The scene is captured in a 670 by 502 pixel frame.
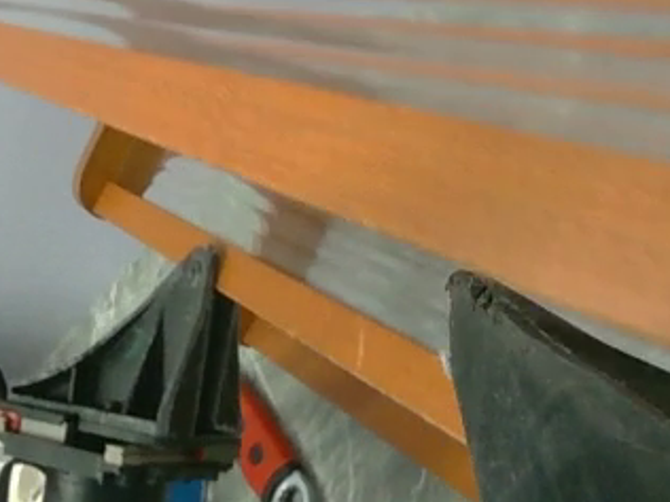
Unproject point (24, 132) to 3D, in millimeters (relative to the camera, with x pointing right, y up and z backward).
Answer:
(-233, 88, -662)

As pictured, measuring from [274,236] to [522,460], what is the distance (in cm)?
28.2

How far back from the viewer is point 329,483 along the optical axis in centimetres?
53.7

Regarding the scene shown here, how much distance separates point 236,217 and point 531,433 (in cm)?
31.6

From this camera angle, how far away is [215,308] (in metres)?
0.410

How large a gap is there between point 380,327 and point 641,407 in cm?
23.1

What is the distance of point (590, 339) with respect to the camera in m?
0.115

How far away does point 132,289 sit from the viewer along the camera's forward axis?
760 mm

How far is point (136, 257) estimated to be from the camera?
2.546 feet

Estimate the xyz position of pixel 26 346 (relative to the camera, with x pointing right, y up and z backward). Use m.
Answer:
(-0.283, -0.088, -0.823)

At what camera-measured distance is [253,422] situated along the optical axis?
1.897 feet

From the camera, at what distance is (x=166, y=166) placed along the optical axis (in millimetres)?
487

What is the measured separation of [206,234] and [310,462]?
0.188 meters

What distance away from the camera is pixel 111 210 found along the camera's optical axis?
48.8cm
